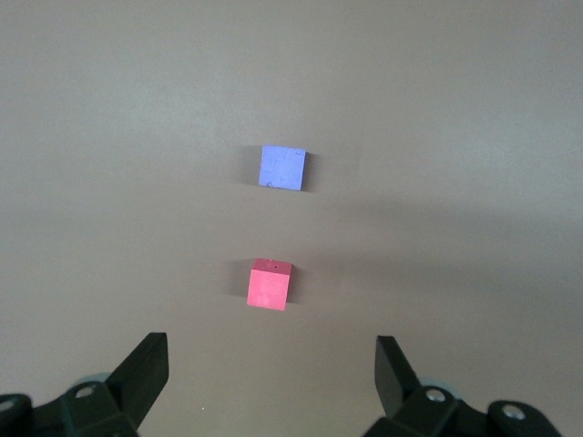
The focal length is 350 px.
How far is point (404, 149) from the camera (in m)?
0.557
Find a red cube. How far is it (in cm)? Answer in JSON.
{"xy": [270, 284], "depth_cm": 54.1}
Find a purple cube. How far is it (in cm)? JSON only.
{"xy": [282, 168], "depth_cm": 50.7}
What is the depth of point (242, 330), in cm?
61.8
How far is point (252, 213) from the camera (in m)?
0.581
